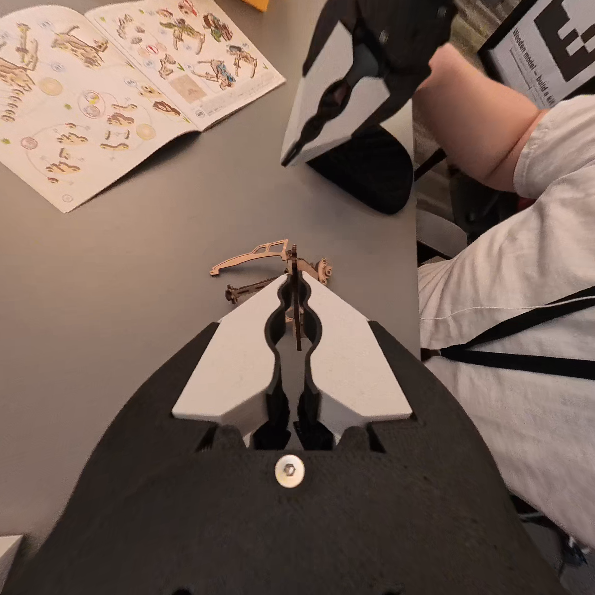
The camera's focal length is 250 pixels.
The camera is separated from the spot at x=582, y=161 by 28 cm.
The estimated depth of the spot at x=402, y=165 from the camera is 36 cm.
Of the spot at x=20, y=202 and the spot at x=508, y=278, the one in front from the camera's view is the spot at x=20, y=202.
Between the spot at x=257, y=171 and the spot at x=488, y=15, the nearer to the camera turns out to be the spot at x=257, y=171.
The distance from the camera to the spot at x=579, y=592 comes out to 128 cm.
